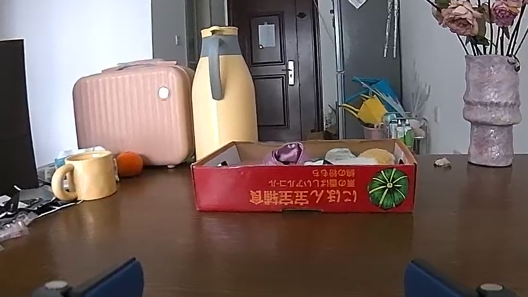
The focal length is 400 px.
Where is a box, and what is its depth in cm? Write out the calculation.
Pixel: (233, 180)
Endpoints: (192, 176), (416, 176)
Apparent size = 416 - 192 = 224 px
Physical size: about 32.2 cm
Distance from the camera = focal length * physical size / apparent size = 400 * 32.2 / 224 = 57.5 cm
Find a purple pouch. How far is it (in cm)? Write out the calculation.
Pixel: (290, 153)
Endpoints: (267, 154), (304, 153)
Apparent size = sqrt((304 - 267)^2 + (154 - 153)^2) = 37 px
Physical size: about 5.9 cm
Distance from the camera = focal length * physical size / apparent size = 400 * 5.9 / 37 = 63.8 cm
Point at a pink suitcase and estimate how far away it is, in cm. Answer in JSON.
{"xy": [134, 106], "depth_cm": 88.2}
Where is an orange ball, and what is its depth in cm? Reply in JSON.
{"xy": [131, 165], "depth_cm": 84.3}
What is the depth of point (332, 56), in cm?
486.4
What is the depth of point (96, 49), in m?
3.04
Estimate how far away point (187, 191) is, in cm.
71.3
